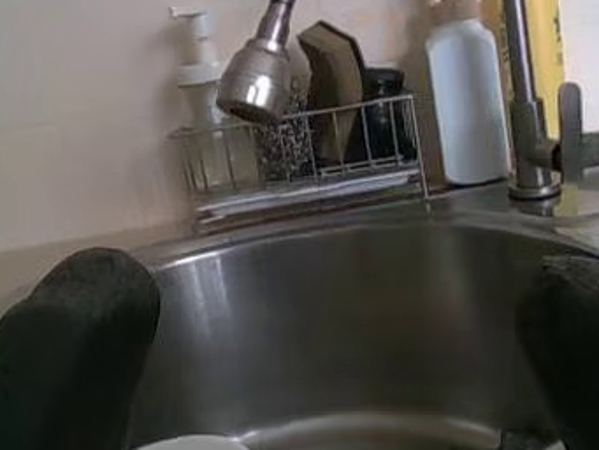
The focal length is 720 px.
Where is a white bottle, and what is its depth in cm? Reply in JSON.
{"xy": [459, 44], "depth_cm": 56.6}
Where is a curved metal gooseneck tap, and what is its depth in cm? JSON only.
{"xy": [257, 79], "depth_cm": 38.9}
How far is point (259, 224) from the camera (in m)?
0.582
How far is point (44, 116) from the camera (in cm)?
63.8
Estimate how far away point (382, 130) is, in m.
0.580
